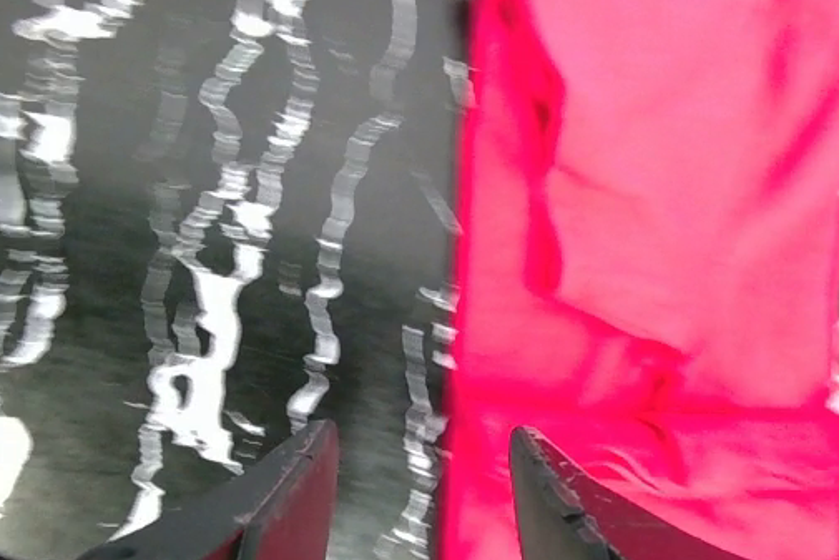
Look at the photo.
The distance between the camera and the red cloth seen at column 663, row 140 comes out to twenty-eight centimetres.
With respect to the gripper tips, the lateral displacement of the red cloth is ten centimetres right.
